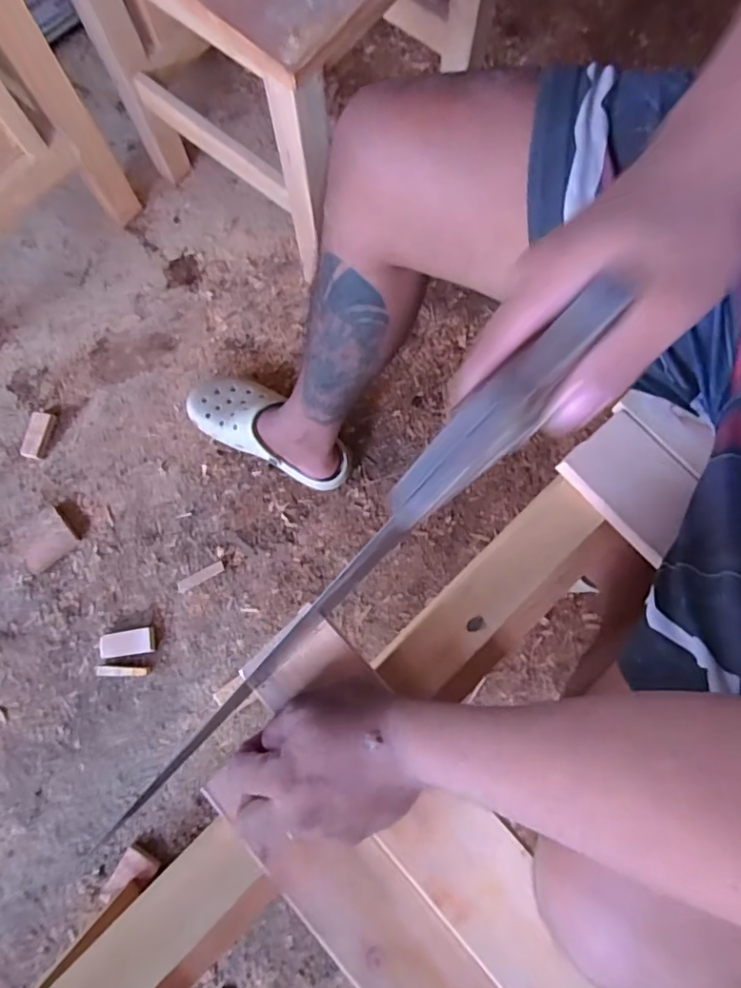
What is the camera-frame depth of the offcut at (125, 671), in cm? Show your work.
Edge pixels: (95, 670), (149, 671)
True size parallel to the image plane ≈ 8.1 cm
Size in the image = √((149 − 95)² + (671 − 670)²) = 54 px
Focal length ≈ 550 px
Distance = focal length × true size ÷ size in the image = 550 × 8.1 ÷ 54 = 82.5 cm
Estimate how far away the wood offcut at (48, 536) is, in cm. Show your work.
Edge pixels: (70, 505), (32, 573)
True size parallel to the image plane ≈ 12.4 cm
Size in the image = √((70 − 32)² + (573 − 505)²) = 78 px
Distance = focal length × true size ÷ size in the image = 550 × 12.4 ÷ 78 = 87.4 cm
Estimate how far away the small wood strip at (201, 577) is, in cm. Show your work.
Edge pixels: (177, 589), (224, 564)
True size parallel to the image plane ≈ 8.2 cm
Size in the image = √((224 − 177)² + (589 − 564)²) = 53 px
Distance = focal length × true size ÷ size in the image = 550 × 8.2 ÷ 53 = 85.1 cm
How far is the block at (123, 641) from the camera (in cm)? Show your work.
Edge pixels: (98, 647), (155, 639)
True size parallel to the image plane ≈ 8.7 cm
Size in the image = √((155 − 98)² + (647 − 639)²) = 58 px
Distance = focal length × true size ÷ size in the image = 550 × 8.7 ÷ 58 = 82.5 cm
